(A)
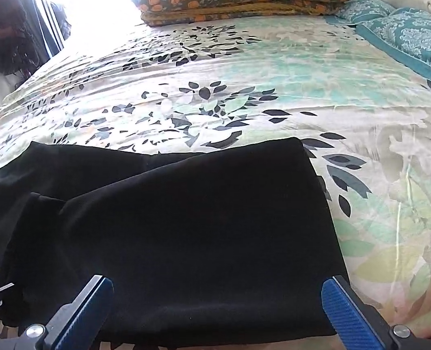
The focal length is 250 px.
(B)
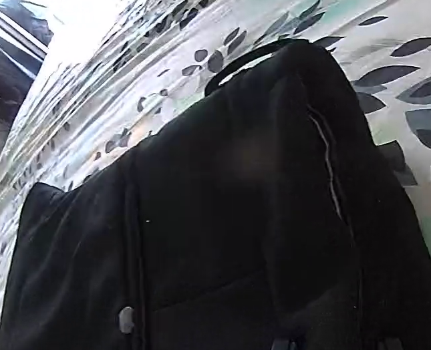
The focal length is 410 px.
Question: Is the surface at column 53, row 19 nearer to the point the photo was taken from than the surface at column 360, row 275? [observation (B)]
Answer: nope

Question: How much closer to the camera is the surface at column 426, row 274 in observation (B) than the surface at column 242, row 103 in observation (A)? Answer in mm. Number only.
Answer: 242

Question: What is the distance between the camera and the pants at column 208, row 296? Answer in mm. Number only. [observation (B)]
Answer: 154

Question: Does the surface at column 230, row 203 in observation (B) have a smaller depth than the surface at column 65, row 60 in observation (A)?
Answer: yep

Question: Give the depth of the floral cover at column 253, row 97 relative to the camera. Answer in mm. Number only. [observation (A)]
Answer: 387

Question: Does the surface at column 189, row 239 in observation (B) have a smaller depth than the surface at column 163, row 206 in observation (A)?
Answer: yep

